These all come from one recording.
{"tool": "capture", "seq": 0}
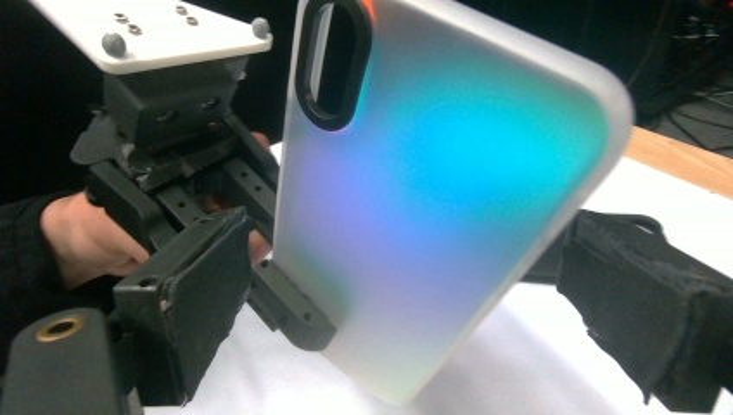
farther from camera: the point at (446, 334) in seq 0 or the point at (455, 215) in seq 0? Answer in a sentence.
The point at (446, 334) in seq 0 is deeper.
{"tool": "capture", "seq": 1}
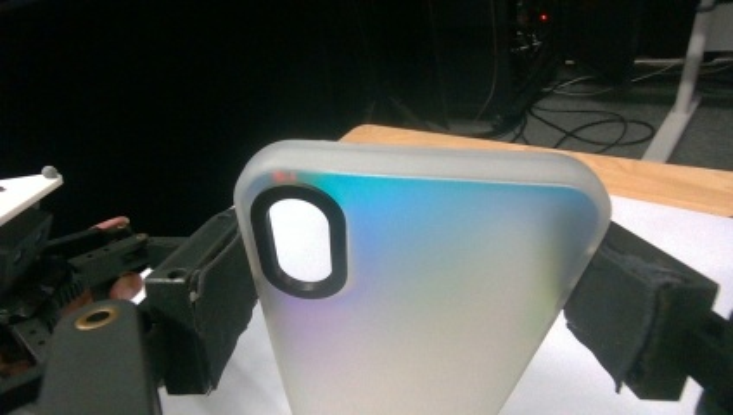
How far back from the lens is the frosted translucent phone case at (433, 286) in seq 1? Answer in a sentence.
That's 3.1in.
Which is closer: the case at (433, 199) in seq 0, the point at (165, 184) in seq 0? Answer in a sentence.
The case at (433, 199) in seq 0 is nearer the lens.
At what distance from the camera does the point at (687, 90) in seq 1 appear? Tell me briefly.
About 53.1in.
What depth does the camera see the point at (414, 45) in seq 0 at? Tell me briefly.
Depth: 3.1in.
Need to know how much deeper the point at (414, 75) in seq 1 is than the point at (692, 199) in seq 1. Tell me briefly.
About 44.3in further away.
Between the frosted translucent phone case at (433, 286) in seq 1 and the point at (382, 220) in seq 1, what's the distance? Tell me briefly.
About 0.8in.
